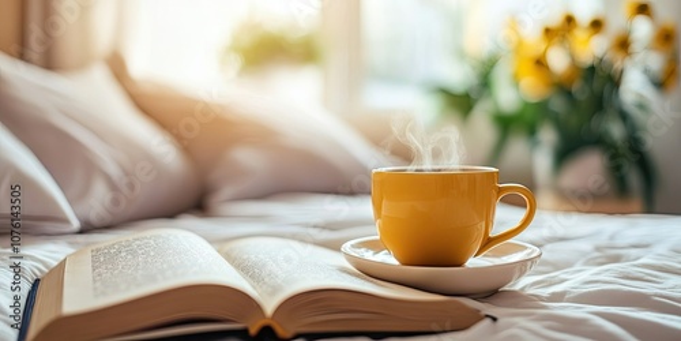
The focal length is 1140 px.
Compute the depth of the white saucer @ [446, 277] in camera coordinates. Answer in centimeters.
It's 81.9 centimeters away.
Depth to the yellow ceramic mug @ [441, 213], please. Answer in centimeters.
85.1 centimeters or so.
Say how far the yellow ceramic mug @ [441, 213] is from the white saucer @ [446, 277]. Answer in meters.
About 0.055 meters, straight-line.
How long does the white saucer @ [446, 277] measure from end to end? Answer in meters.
0.133 meters.
